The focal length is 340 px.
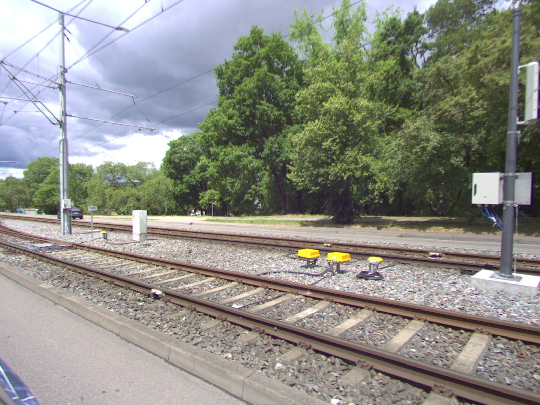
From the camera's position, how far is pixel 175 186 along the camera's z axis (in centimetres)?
7229

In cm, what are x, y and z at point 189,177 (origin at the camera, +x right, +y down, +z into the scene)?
(-1561, -467, 6543)

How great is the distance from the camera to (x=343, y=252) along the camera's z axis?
28.3ft

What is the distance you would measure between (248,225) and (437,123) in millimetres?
12558

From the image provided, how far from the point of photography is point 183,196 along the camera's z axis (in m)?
64.3

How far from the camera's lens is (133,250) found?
10.9 m

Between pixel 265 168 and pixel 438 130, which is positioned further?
pixel 265 168

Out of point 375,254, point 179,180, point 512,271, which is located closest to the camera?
point 512,271

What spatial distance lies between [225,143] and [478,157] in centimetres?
2275

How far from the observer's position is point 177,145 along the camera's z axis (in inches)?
2525

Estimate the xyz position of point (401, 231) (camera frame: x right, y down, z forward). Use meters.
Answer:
(6.05, 1.31, 15.51)

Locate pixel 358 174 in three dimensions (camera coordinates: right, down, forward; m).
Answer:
(4.30, -1.33, 16.35)

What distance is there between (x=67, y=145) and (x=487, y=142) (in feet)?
63.4

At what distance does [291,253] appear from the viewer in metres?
9.47

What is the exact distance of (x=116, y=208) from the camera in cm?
5418

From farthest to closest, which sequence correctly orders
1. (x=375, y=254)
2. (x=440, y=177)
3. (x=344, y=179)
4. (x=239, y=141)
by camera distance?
(x=239, y=141), (x=344, y=179), (x=440, y=177), (x=375, y=254)

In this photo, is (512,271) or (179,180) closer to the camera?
(512,271)

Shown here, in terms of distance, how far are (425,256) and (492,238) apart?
5.51m

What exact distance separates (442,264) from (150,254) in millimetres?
7759

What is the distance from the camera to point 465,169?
46.7ft

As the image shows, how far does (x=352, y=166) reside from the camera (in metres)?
16.4

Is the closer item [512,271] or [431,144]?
[512,271]

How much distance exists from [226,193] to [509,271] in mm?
56127
